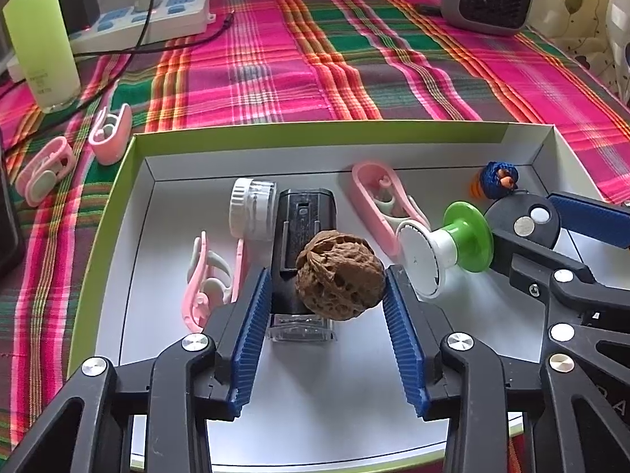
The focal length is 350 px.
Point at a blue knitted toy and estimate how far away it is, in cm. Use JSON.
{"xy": [498, 179], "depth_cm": 16.4}
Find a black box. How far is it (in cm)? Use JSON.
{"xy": [303, 210], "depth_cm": 14.8}
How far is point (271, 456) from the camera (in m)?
0.098
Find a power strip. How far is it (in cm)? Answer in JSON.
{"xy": [177, 17], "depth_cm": 29.5}
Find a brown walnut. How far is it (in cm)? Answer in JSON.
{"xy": [340, 278], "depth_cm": 10.3}
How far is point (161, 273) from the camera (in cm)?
14.5
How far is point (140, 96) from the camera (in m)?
0.235
